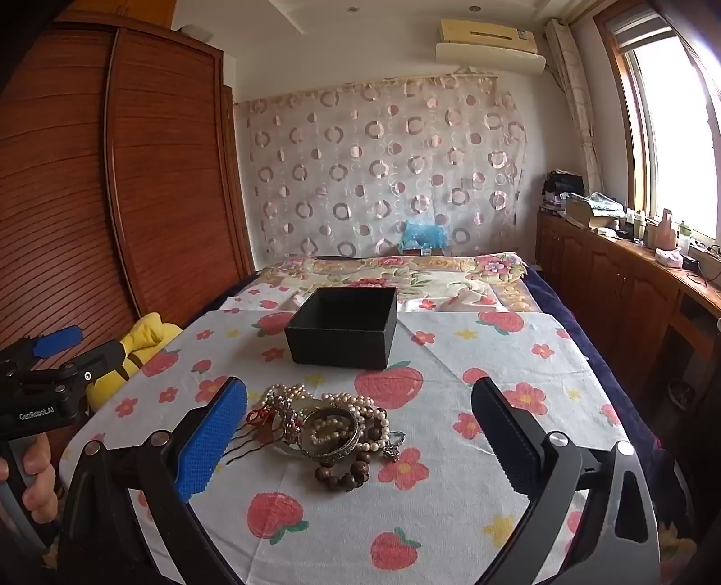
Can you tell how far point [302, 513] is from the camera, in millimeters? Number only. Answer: 173
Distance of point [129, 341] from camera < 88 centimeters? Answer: Yes
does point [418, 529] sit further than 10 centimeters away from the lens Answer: Yes
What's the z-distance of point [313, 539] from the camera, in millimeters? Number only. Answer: 151
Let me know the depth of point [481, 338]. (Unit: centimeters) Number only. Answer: 36.7
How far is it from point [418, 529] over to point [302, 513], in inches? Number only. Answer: 3.6
